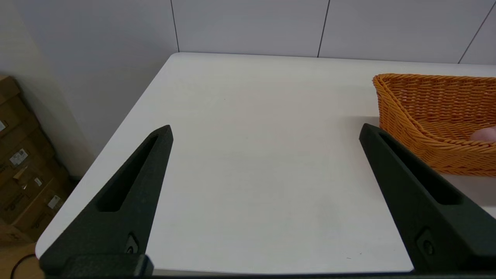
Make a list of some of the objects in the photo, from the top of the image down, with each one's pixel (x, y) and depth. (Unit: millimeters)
1. brown cardboard box: [13, 111], 834 mm
2. brown wicker basket: [435, 117], 477 mm
3. brown cardboard box: [9, 141], 832 mm
4. brown cardboard box: [35, 150], 934 mm
5. brown cardboard box: [16, 195], 870 mm
6. brown cardboard box: [29, 226], 933 mm

